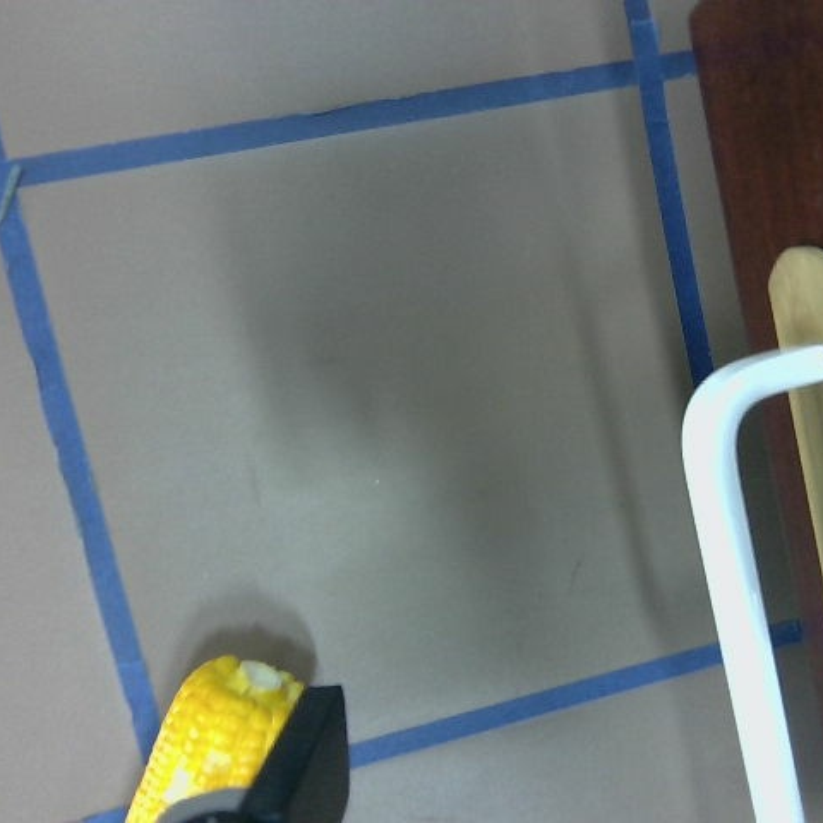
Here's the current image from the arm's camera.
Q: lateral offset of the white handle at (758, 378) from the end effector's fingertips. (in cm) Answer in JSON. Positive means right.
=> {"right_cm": 3.7}
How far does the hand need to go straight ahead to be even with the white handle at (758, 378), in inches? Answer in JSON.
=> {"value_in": 0.5}
